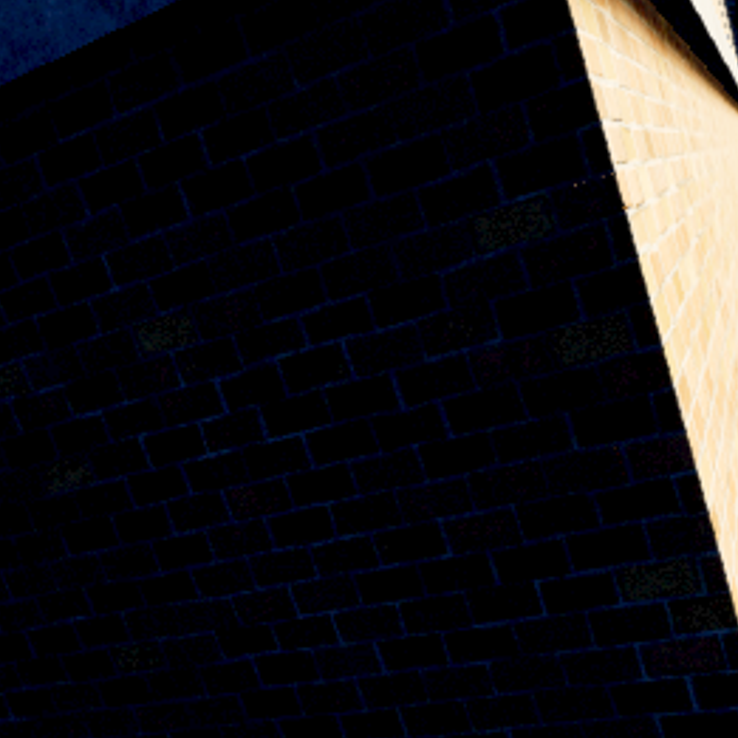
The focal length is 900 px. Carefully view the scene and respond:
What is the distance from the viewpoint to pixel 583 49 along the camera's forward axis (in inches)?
54.1

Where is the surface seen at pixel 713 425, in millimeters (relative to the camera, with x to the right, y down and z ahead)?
(699, 113, 1741)

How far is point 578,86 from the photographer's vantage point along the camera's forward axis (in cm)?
137

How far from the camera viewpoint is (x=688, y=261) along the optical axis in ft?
6.54

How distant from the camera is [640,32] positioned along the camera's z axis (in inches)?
85.9

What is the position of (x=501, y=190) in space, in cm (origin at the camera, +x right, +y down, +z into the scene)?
(23, -29, 146)

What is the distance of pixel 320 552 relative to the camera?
1768 mm

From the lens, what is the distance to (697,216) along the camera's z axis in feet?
7.96

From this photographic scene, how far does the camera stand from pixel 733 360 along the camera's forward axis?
244cm

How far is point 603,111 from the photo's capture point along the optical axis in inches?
55.4

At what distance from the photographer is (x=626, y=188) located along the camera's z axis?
4.71ft
